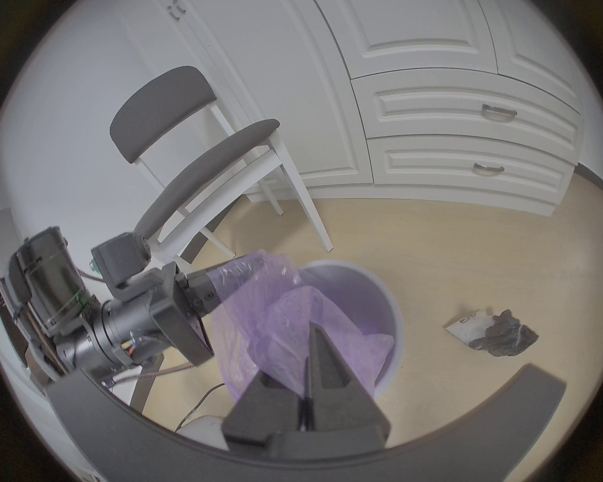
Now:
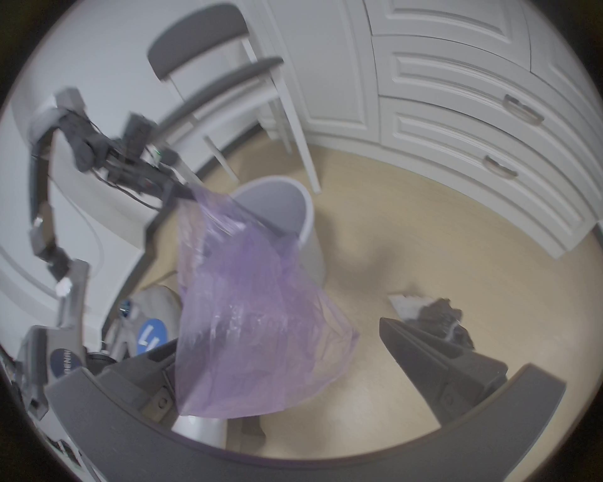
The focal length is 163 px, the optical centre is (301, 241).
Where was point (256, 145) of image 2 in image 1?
[239, 213]
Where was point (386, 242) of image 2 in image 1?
[421, 278]
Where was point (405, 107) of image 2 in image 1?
[393, 143]
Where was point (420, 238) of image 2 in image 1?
[446, 261]
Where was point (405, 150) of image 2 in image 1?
[399, 183]
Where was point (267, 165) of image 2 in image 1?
[261, 231]
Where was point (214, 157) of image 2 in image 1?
[201, 235]
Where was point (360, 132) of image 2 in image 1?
[350, 177]
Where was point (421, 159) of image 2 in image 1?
[415, 186]
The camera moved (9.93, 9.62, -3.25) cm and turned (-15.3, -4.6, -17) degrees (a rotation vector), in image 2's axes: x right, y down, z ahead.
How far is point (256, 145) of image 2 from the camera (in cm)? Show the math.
In image 1: (239, 213)
Lens distortion: too large to triangulate
Depth ≈ 101.3 cm
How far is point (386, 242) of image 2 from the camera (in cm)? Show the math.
In image 1: (421, 278)
Lens distortion: too large to triangulate
Depth ≈ 42.0 cm
